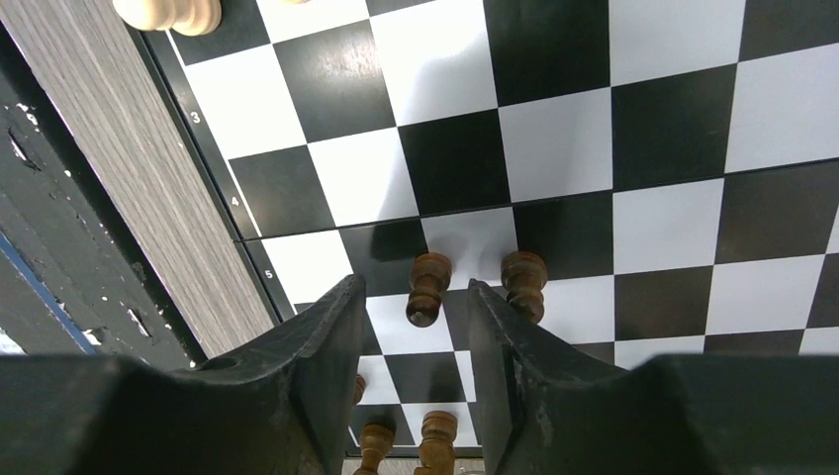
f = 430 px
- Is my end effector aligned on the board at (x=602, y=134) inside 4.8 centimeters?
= No
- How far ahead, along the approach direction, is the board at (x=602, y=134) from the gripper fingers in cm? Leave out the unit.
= 2.2
